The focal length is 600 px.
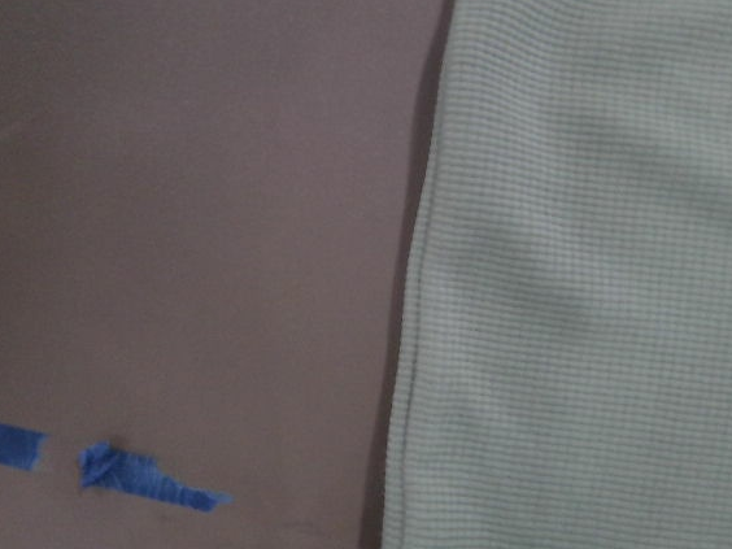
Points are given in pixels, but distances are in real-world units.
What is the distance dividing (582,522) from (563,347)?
45 mm

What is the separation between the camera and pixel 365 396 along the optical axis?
15.3cm

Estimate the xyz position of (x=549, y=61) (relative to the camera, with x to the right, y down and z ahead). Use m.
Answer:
(0.046, -0.054, 0.154)

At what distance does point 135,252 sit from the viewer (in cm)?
15.3

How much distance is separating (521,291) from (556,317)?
0.011 m

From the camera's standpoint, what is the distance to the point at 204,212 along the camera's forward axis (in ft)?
0.503

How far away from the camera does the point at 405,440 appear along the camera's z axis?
0.149 meters

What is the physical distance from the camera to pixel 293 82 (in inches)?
6.05

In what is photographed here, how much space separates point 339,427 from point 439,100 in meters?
0.086

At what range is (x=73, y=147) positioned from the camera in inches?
6.05

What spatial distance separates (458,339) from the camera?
0.498 ft

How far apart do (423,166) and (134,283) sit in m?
0.079

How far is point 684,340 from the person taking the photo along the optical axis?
0.501 ft

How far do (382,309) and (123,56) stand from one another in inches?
3.62

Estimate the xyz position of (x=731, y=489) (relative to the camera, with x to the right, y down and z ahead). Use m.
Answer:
(0.093, 0.055, 0.152)

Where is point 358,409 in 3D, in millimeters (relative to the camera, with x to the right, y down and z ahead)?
(-2, 34, 153)

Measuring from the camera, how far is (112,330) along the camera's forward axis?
15.3 cm

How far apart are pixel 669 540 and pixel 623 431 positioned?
0.030 m
